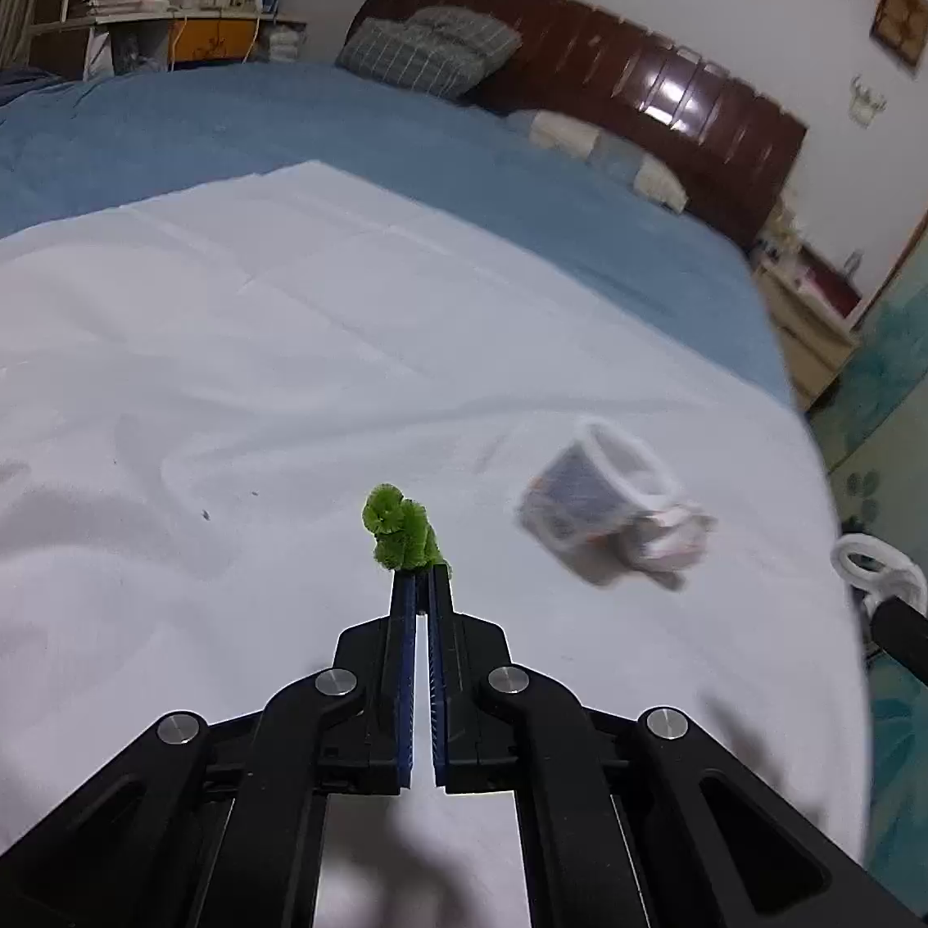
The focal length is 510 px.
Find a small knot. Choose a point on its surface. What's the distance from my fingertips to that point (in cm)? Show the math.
Where the fingertips would meet: pixel (416, 599), depth ≈ 13.1 cm
Small knot: pixel (399, 532), depth ≈ 11.7 cm
Forward = object depth − fingertip depth = 11.7 − 13.1 = -1.4 cm
Right of the fingertips ≈ -0.4 cm
Down from the fingertips ≈ -2.0 cm
Distance = √(forward² + right² + down²) = √((-1.4)² + (-0.4)² + (-2.0)²) = 2.5 cm
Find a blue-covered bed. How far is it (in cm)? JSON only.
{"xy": [221, 135], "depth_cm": 63.4}
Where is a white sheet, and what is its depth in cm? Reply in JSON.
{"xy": [170, 397], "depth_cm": 24.5}
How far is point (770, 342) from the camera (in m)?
0.710
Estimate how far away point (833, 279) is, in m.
1.298
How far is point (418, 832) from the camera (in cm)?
13.8
